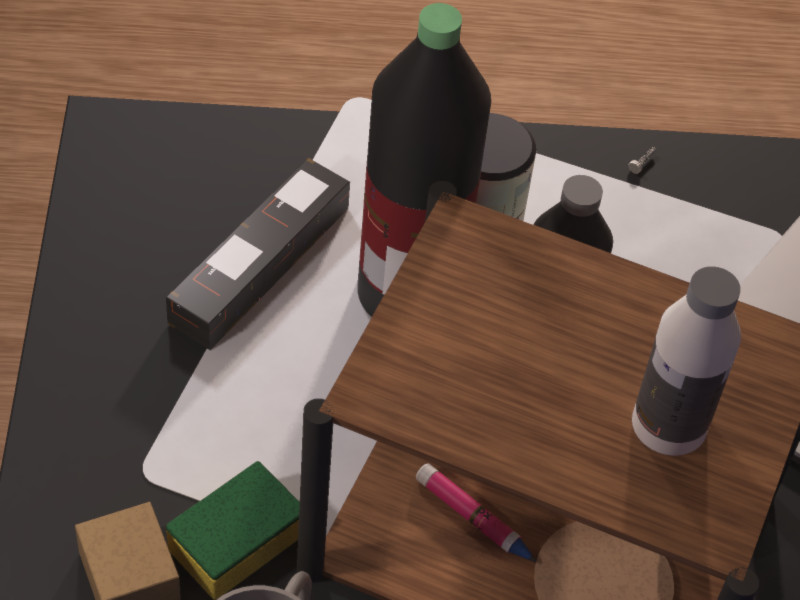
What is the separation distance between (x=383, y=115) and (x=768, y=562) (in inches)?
17.66

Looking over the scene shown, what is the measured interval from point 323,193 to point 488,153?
151mm

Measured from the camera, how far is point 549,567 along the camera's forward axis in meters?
1.34

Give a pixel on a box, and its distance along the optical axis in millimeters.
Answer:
(257, 253), 1468 millimeters

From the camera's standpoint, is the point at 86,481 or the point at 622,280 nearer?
the point at 622,280

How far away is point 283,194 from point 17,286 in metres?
1.08

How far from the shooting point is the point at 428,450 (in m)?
1.16

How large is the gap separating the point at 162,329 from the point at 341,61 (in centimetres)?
140.1

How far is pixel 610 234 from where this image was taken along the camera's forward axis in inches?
54.22

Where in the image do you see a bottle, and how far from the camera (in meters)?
[689,364], 1.087 meters

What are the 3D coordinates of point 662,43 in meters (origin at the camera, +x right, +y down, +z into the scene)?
(0.420, -0.410, 2.874)

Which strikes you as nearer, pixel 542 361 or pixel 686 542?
pixel 686 542

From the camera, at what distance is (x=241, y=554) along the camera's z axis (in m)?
1.30

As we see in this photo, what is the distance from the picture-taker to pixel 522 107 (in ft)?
9.08

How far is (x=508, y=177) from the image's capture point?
144.3 centimetres

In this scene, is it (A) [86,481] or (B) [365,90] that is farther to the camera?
(B) [365,90]

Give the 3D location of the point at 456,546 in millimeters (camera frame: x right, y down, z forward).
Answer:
(42, 185, 1348)

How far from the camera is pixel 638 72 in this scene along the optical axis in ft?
9.29

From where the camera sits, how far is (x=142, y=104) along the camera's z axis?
1612 mm
